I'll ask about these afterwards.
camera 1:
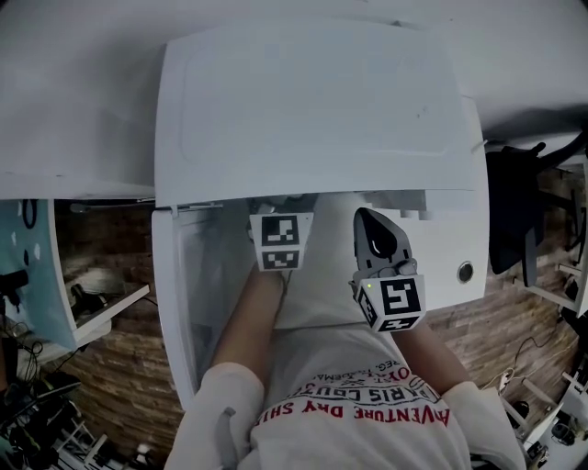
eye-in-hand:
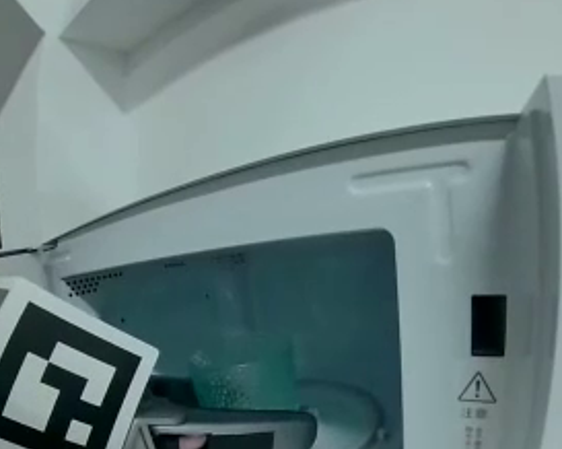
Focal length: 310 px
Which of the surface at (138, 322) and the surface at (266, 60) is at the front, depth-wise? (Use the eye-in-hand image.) The surface at (138, 322).
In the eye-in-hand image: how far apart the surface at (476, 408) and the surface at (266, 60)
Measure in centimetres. 52.0 cm.
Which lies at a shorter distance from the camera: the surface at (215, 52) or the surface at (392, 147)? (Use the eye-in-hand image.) The surface at (392, 147).
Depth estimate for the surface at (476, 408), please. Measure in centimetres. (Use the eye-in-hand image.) 7.8 cm.
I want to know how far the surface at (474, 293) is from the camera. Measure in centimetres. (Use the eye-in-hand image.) 8.2 cm.
